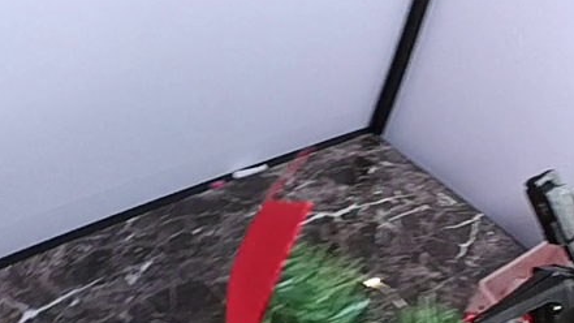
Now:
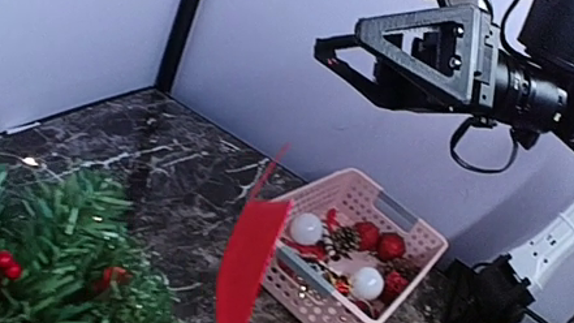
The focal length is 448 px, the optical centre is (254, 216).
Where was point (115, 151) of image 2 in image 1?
[344, 202]
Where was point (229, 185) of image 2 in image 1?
[450, 242]
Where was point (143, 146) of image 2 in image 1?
[369, 198]
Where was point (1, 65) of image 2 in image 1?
[235, 112]
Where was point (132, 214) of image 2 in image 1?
[366, 271]
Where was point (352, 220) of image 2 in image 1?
hidden
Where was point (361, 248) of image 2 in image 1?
hidden
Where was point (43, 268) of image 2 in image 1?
out of view
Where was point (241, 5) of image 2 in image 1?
[457, 56]
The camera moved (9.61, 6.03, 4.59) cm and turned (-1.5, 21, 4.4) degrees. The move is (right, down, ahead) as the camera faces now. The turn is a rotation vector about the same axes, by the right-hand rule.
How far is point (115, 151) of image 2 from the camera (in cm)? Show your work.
Match in image 1: (344, 202)
Lens distortion: too large to triangulate
Depth by eye ≈ 68.3 cm
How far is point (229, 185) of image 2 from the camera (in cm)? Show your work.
Match in image 1: (450, 242)
Lens distortion: too large to triangulate
Depth by eye ≈ 72.4 cm
